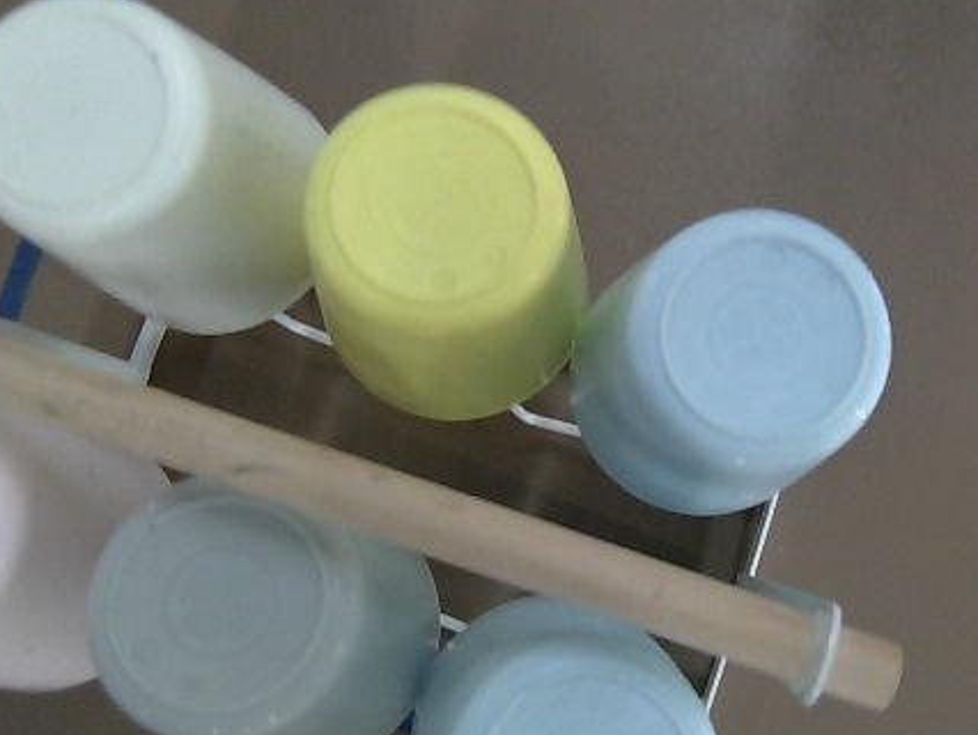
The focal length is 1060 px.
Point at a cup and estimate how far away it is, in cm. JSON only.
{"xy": [111, 136], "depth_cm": 22.5}
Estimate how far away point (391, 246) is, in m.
0.219
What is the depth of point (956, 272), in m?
0.380
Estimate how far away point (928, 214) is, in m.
0.382
